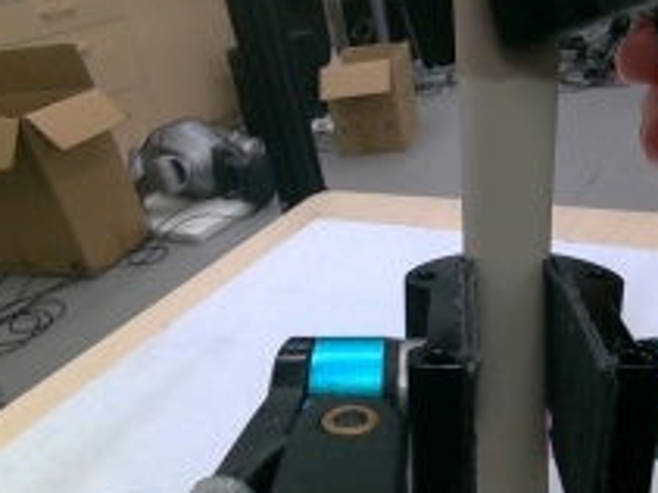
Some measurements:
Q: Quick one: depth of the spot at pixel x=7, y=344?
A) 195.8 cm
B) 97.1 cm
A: A
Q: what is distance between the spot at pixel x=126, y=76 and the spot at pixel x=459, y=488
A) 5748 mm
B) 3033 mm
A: B
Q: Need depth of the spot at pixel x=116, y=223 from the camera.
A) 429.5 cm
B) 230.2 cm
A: B
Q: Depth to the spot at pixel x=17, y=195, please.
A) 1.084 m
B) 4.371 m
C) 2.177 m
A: C
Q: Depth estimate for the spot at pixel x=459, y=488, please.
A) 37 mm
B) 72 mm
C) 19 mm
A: B
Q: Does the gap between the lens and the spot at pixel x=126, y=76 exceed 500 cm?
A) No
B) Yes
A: A
